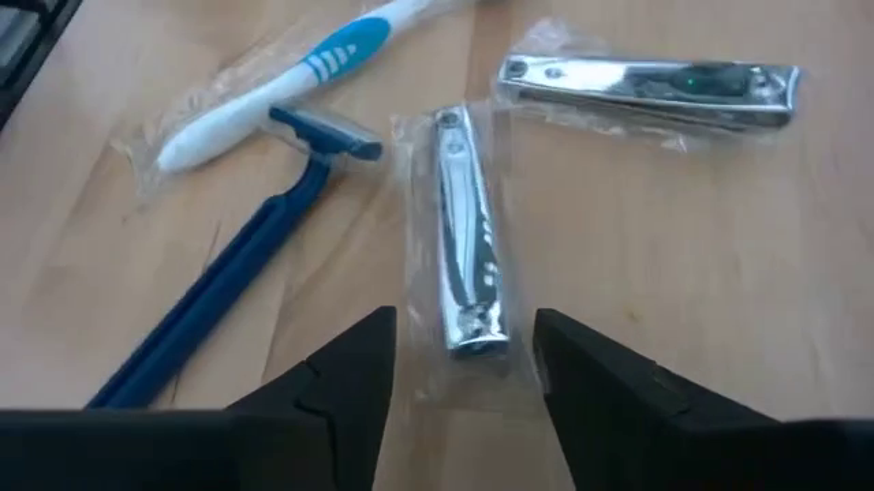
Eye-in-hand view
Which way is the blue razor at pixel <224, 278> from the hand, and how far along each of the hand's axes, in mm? Left by 70 mm / up by 3 mm / forward by 19 mm.
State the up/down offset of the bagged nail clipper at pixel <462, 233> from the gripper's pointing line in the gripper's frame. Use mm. Up by 18 mm.
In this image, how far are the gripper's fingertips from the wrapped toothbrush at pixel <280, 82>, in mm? ~108 mm.
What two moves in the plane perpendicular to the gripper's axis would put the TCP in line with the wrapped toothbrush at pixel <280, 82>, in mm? Left by 64 mm / up by 56 mm.
